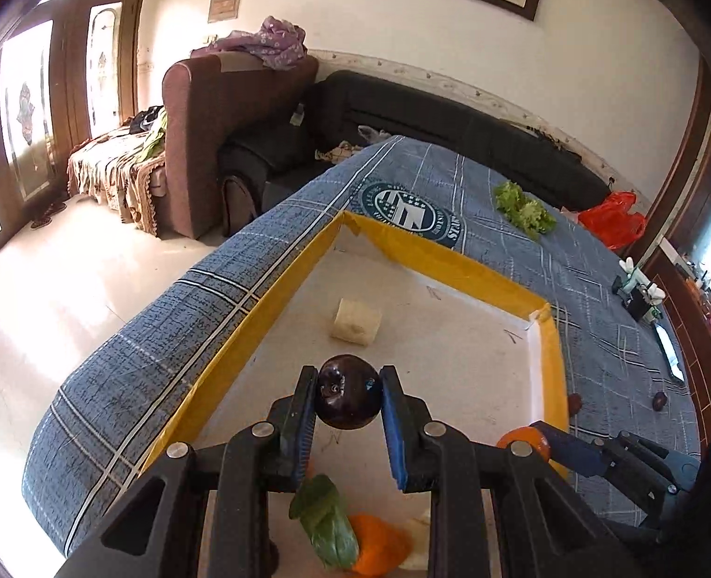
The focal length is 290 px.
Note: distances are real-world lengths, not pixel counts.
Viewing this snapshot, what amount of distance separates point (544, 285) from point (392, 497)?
32.8 cm

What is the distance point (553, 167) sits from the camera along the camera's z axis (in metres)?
1.154

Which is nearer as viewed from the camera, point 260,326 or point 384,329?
point 260,326

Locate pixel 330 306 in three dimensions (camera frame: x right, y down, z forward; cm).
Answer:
(-2.0, 1.4, 22.4)

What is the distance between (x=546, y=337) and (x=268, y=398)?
23.8 centimetres

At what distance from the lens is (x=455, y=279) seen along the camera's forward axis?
0.265m

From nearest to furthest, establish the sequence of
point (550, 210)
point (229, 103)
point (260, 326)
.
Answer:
1. point (260, 326)
2. point (550, 210)
3. point (229, 103)

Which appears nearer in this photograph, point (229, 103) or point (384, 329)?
point (384, 329)

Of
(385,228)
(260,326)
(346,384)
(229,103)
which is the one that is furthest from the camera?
(229,103)

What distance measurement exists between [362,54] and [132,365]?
1843 millimetres

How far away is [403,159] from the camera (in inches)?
19.53

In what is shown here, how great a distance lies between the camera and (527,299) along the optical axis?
247 millimetres

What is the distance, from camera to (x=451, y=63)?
116.9 cm

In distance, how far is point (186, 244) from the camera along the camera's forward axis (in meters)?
1.291

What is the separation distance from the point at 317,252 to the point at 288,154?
3.564 feet

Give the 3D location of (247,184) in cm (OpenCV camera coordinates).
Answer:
(-46.7, -46.2, 113.7)

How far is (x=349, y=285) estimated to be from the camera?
243mm

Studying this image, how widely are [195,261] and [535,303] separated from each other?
1383 millimetres

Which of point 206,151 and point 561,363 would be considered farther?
point 206,151

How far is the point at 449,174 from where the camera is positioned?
0.501 metres

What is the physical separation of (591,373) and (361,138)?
1.348 meters

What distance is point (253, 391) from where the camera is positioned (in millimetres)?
160

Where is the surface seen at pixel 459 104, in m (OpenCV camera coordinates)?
(0.550, -0.976, 1.216)
